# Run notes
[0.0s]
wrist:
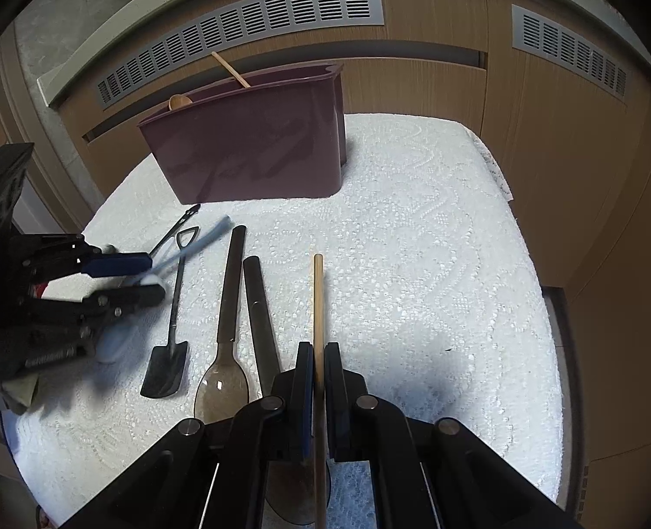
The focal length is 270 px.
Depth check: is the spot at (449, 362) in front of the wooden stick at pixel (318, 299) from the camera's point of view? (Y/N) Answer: Y
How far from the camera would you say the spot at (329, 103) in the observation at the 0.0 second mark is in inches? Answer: The scene depth at the spot at (329, 103) in the observation at the 0.0 second mark is 6.5 inches.
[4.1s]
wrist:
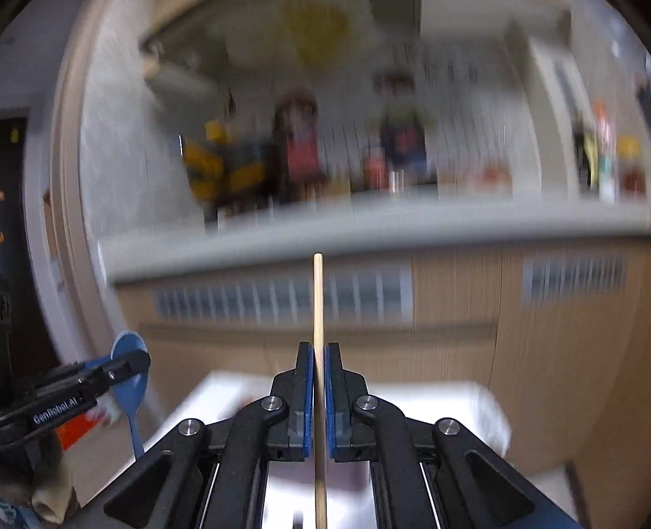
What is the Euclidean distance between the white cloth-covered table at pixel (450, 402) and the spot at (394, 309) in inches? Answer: From the white cloth-covered table at pixel (450, 402) to the spot at (394, 309) it is 7.8 inches.
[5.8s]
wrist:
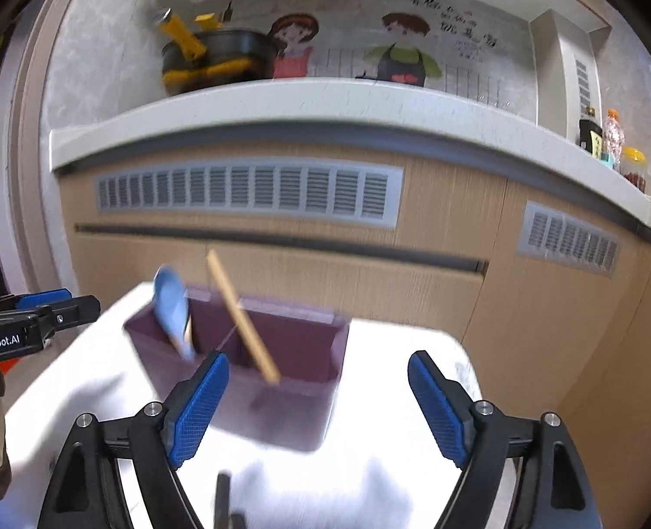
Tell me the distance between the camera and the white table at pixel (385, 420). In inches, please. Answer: Looking through the camera, the white table at pixel (385, 420) is about 9.3 inches away.
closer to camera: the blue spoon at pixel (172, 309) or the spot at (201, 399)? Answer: Between the spot at (201, 399) and the blue spoon at pixel (172, 309), the nearer to the camera turns out to be the spot at (201, 399).
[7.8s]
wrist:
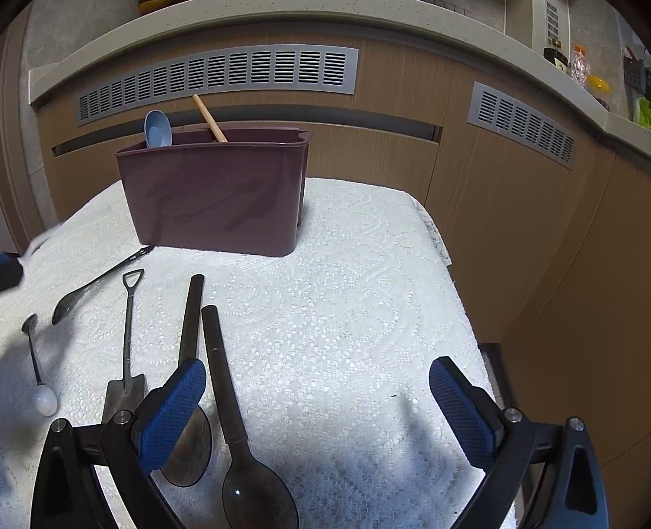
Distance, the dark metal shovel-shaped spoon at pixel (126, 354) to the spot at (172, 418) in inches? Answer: A straight line from the dark metal shovel-shaped spoon at pixel (126, 354) to the spot at (172, 418) would be 4.4 inches long.
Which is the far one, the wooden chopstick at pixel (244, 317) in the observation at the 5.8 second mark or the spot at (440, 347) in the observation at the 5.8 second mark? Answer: Of the wooden chopstick at pixel (244, 317) in the observation at the 5.8 second mark and the spot at (440, 347) in the observation at the 5.8 second mark, the one with the larger depth is the spot at (440, 347) in the observation at the 5.8 second mark.
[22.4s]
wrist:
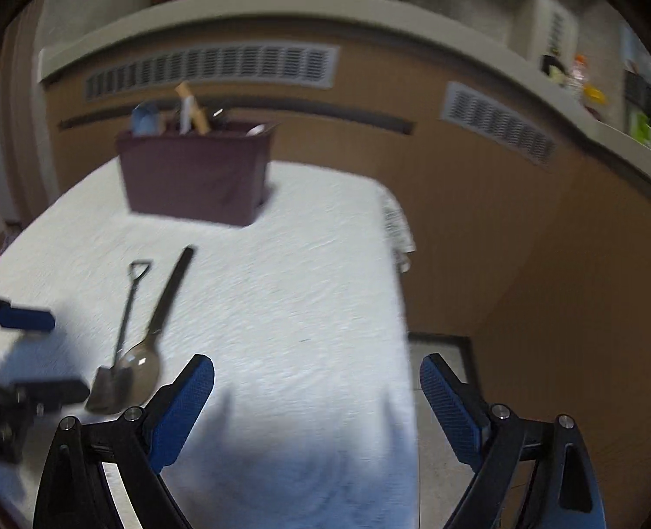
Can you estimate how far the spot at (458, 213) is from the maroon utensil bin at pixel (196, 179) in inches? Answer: The distance separating the maroon utensil bin at pixel (196, 179) and the spot at (458, 213) is roughly 19.2 inches.
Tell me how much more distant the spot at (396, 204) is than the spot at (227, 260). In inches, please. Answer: Seen from the camera, the spot at (396, 204) lies further off than the spot at (227, 260) by about 9.5 inches.
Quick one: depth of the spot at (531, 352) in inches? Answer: In camera coordinates, the spot at (531, 352) has a depth of 19.2 inches.
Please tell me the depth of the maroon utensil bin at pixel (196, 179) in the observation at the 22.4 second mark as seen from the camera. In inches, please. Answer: Measured from the camera, the maroon utensil bin at pixel (196, 179) in the observation at the 22.4 second mark is 9.8 inches away.
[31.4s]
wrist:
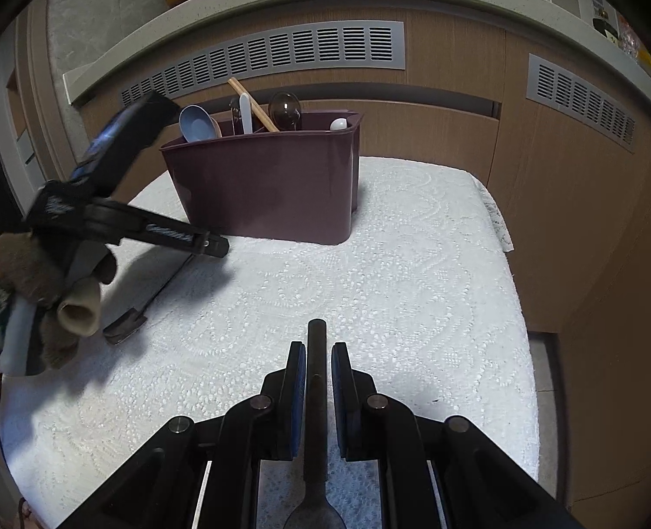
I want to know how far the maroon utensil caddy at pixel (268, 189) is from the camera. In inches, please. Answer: From the lens, the maroon utensil caddy at pixel (268, 189) is about 8.5 inches away.
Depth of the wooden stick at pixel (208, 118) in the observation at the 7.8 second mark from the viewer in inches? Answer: From where the picture was taken, the wooden stick at pixel (208, 118) in the observation at the 7.8 second mark is about 9.0 inches away.
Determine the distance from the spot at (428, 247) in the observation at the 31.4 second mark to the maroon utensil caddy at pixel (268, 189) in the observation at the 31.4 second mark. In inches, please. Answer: Measured in 3D, the distance from the spot at (428, 247) in the observation at the 31.4 second mark to the maroon utensil caddy at pixel (268, 189) in the observation at the 31.4 second mark is 5.9 inches.
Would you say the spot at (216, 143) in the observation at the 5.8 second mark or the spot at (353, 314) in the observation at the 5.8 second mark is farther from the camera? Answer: Comparing the spot at (216, 143) in the observation at the 5.8 second mark with the spot at (353, 314) in the observation at the 5.8 second mark, the object at greater depth is the spot at (353, 314) in the observation at the 5.8 second mark.
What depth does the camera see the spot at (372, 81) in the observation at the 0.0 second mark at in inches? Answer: As far as I can tell, the spot at (372, 81) in the observation at the 0.0 second mark is 12.9 inches from the camera.
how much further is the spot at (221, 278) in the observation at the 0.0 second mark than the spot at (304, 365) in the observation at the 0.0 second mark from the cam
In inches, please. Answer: The depth of the spot at (221, 278) in the observation at the 0.0 second mark exceeds that of the spot at (304, 365) in the observation at the 0.0 second mark by 3.4 inches.
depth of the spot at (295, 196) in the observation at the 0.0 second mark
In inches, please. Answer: The scene depth at the spot at (295, 196) in the observation at the 0.0 second mark is 9.0 inches.
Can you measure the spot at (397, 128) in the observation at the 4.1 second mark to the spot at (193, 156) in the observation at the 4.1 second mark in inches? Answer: Between the spot at (397, 128) in the observation at the 4.1 second mark and the spot at (193, 156) in the observation at the 4.1 second mark, the distance is 27.7 inches.
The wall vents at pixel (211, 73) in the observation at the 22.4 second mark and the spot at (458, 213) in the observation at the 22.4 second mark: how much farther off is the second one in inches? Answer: Behind the wall vents at pixel (211, 73) in the observation at the 22.4 second mark, at a greater camera distance, sits the spot at (458, 213) in the observation at the 22.4 second mark, by 5.9 inches.
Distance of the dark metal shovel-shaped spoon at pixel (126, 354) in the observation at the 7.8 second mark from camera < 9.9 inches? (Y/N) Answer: Y
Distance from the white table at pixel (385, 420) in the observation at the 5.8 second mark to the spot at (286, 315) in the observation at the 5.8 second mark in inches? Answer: Between the spot at (286, 315) in the observation at the 5.8 second mark and the white table at pixel (385, 420) in the observation at the 5.8 second mark, the distance is 6.0 inches.
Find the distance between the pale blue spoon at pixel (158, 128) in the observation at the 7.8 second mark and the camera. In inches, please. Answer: From the lens, the pale blue spoon at pixel (158, 128) in the observation at the 7.8 second mark is about 8.7 inches away.
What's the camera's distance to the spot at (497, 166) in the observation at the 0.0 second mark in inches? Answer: The spot at (497, 166) in the observation at the 0.0 second mark sits 13.5 inches from the camera.
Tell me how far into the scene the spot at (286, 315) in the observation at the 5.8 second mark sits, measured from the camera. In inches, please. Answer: The spot at (286, 315) in the observation at the 5.8 second mark is at a depth of 8.9 inches.
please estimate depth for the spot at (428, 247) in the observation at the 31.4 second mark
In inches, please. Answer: The distance between the lens and the spot at (428, 247) in the observation at the 31.4 second mark is 9.2 inches.
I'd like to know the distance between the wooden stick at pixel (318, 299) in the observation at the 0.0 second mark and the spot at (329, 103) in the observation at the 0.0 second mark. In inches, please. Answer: The straight-line distance between the wooden stick at pixel (318, 299) in the observation at the 0.0 second mark and the spot at (329, 103) in the observation at the 0.0 second mark is 5.3 inches.
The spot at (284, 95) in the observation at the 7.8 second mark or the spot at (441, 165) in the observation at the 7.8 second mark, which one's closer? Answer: Between the spot at (441, 165) in the observation at the 7.8 second mark and the spot at (284, 95) in the observation at the 7.8 second mark, the one closer to the camera is the spot at (284, 95) in the observation at the 7.8 second mark.
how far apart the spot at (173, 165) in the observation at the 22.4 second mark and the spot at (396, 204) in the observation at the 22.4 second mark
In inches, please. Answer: From the spot at (173, 165) in the observation at the 22.4 second mark to the spot at (396, 204) in the observation at the 22.4 second mark it is 15.0 inches.
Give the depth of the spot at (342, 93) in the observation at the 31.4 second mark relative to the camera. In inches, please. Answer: Seen from the camera, the spot at (342, 93) in the observation at the 31.4 second mark lies at a depth of 13.9 inches.
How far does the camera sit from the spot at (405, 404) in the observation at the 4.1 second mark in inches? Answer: The z-distance from the camera to the spot at (405, 404) in the observation at the 4.1 second mark is 15.8 inches.
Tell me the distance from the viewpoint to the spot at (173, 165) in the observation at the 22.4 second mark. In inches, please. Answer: The distance from the camera to the spot at (173, 165) in the observation at the 22.4 second mark is 9.3 inches.
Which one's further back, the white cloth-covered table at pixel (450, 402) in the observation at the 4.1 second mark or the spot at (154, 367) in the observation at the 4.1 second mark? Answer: Comparing the spot at (154, 367) in the observation at the 4.1 second mark and the white cloth-covered table at pixel (450, 402) in the observation at the 4.1 second mark, the more distant object is the spot at (154, 367) in the observation at the 4.1 second mark.
